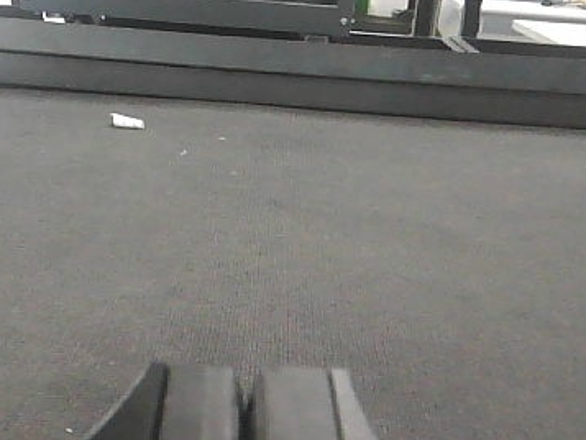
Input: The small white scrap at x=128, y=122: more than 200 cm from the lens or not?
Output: no
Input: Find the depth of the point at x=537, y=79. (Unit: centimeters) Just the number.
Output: 96.9
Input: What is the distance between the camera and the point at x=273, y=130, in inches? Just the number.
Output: 34.0
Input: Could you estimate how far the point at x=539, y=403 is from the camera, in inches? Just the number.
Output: 16.1
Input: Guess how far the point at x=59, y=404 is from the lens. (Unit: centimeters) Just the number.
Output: 35.8
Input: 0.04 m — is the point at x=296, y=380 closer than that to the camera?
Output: no
